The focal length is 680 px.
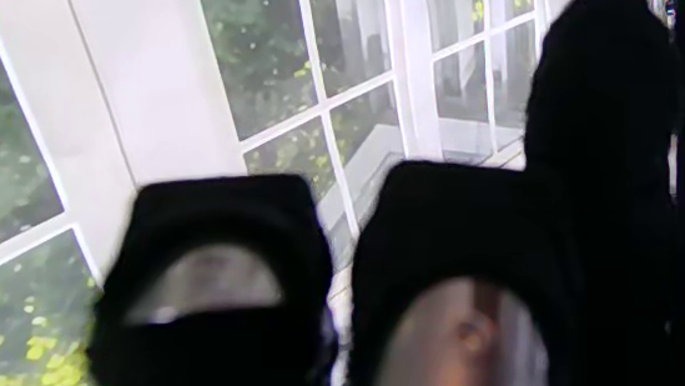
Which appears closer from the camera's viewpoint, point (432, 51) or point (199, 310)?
point (199, 310)

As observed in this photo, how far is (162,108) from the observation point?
542mm

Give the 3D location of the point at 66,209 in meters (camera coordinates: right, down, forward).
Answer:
(-0.174, 0.007, 0.516)

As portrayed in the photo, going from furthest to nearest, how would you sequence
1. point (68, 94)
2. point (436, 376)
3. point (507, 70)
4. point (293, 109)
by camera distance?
1. point (507, 70)
2. point (293, 109)
3. point (68, 94)
4. point (436, 376)

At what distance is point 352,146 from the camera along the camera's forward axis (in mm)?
701

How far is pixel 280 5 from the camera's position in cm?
58.9

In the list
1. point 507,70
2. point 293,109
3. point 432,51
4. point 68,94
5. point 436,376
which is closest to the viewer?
point 436,376

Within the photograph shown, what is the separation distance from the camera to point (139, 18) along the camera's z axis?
51.0 cm

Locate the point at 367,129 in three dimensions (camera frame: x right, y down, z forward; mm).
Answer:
(27, -65, 710)

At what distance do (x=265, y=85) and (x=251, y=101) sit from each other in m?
0.019

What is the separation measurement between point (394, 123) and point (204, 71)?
24.3cm

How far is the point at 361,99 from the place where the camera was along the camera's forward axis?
69.2 centimetres

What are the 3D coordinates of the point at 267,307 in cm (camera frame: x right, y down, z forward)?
(-0.6, 1.0, 6.6)

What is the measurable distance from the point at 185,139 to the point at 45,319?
0.146 m

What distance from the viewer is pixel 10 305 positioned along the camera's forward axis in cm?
51.0

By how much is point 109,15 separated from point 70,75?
0.046 meters

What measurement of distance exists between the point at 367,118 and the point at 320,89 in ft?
0.247

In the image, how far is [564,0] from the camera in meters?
0.976

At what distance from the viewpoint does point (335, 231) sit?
0.719 meters

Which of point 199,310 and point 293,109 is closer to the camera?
point 199,310

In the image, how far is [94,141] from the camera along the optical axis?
51.5cm

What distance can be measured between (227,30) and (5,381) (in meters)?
0.272
